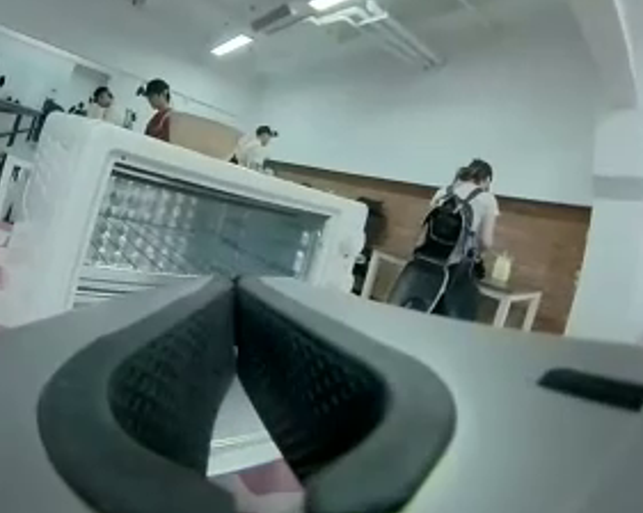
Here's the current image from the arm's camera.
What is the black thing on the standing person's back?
A backpack
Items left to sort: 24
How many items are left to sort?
24 items
Which of the point at <538, 147> and the point at <154, 8> is at the front, depth-wise?
the point at <538, 147>
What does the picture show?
A gripper's dark jaws in front of a white box-shaped appliance with a clear front, with several people in a bright room behind it.
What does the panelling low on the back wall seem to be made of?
It seems to be made of wood.
Would the oven at pixel <170, 216> be farther from the viewpoint than the point at <419, 227>? Reply YES or NO.
NO
depth from camera for the point at <42, 30>
No need to be exact.
336 centimetres
